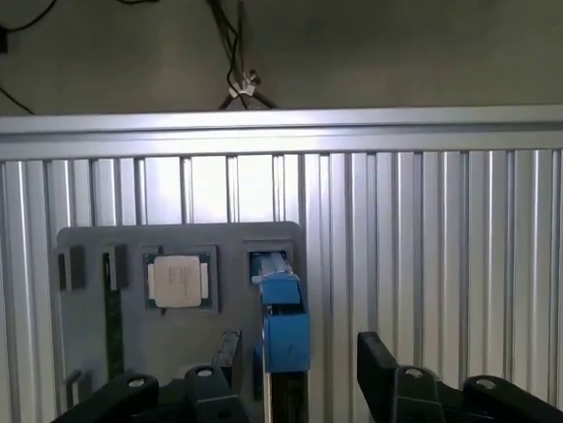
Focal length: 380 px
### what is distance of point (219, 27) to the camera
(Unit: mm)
1137 mm

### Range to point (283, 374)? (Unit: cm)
17.1 cm

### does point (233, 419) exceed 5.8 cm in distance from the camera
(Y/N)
Y

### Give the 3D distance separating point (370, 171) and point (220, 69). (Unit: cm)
93.4 cm

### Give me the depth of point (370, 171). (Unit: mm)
329 mm

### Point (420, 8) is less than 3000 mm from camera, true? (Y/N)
Y

